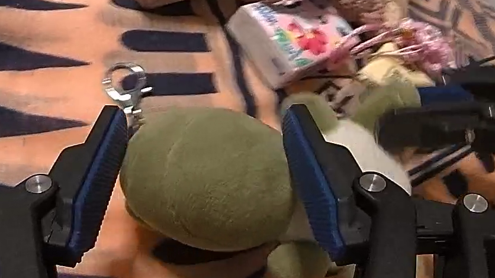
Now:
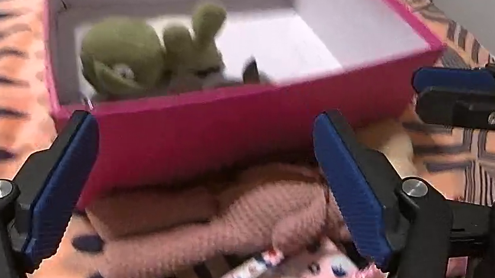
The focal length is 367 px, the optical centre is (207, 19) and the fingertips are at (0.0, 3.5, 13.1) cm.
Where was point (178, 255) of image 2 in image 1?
out of view
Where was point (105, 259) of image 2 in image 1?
out of view
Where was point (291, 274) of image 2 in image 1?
[304, 16]
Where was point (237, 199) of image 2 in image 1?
out of view
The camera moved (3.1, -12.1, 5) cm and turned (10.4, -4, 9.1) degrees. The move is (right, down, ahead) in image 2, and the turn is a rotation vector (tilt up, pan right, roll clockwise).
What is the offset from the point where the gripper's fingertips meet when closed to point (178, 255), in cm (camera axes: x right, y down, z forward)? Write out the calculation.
In image 1: out of view, so can't triangulate
Depth by eye ≈ 17.0 cm
Right of the camera ≈ -1.6 cm
Down from the camera ≈ 12.9 cm
From the fingertips = (right, down, depth) − fingertips = (-1.6, 12.9, 17.0) − (0.0, 3.5, 13.1) = (-1.6, 9.4, 3.9) cm
Between the fingers? no
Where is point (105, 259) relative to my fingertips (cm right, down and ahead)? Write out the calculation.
In image 1: out of view, so can't triangulate
Depth by eye ≈ 16.5 cm
Right of the camera ≈ -5.7 cm
Down from the camera ≈ 13.3 cm
From the fingertips = (right, down, depth) − fingertips = (-5.7, 13.3, 16.5) − (0.0, 3.5, 13.1) = (-5.7, 9.8, 3.4) cm
Between the fingers? no
